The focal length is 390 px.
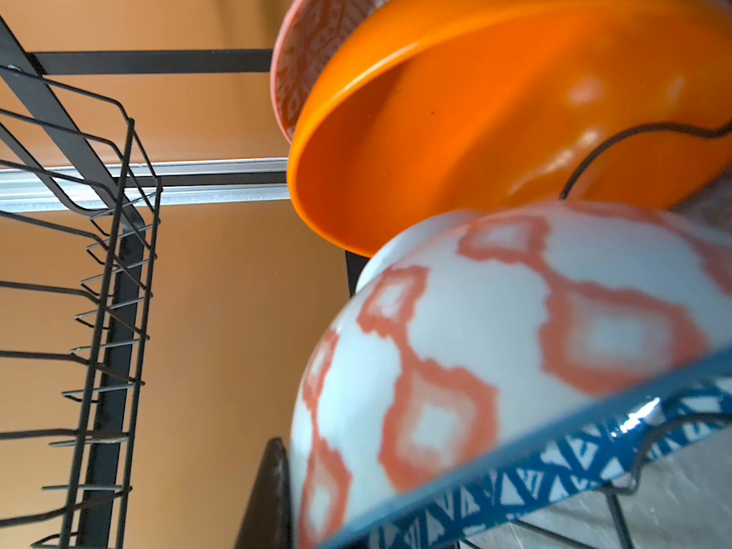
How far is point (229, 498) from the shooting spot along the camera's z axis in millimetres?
466

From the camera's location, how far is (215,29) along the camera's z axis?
1.057 feet

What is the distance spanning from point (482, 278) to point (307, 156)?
6.8 centimetres

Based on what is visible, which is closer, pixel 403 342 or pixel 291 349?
pixel 403 342

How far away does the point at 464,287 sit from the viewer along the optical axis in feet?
0.21

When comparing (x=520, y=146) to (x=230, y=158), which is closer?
(x=520, y=146)

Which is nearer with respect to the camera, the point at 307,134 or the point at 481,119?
the point at 307,134

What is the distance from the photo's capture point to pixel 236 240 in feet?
1.76

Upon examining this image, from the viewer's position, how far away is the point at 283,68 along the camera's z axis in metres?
0.11

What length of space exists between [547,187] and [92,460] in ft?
0.92

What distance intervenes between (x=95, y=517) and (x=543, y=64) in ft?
1.00

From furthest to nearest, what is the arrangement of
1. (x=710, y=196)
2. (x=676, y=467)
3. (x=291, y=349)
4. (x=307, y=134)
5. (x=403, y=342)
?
1. (x=291, y=349)
2. (x=676, y=467)
3. (x=710, y=196)
4. (x=307, y=134)
5. (x=403, y=342)

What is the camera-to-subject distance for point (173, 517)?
449 millimetres

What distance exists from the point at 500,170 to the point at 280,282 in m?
0.42

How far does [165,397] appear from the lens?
1.555ft

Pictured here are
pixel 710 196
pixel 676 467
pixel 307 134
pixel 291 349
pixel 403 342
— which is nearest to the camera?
pixel 403 342

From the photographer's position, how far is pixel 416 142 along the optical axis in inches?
5.97

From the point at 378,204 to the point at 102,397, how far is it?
0.22 metres

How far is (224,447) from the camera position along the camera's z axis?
47.6 cm

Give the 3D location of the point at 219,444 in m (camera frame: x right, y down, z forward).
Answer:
(-0.180, 0.191, 0.476)

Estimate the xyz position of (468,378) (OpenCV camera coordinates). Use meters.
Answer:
(0.013, 0.013, 0.057)

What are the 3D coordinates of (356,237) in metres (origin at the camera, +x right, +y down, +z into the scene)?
(-0.005, -0.014, 0.152)

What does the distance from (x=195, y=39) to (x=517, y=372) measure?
39.0cm
